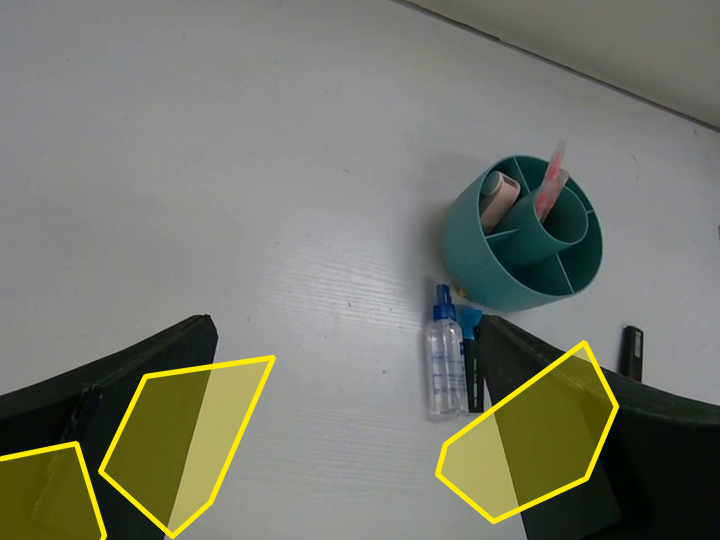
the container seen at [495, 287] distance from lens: 41.3 centimeters.
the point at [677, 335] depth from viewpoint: 57.0 centimeters.
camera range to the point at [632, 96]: 70.6 centimeters.
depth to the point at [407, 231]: 47.7 centimeters.
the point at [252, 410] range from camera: 37.4 centimeters.
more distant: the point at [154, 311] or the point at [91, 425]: The point at [154, 311].
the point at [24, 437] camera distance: 6.7 centimeters.
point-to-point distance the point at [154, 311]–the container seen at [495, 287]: 30.4 centimeters.
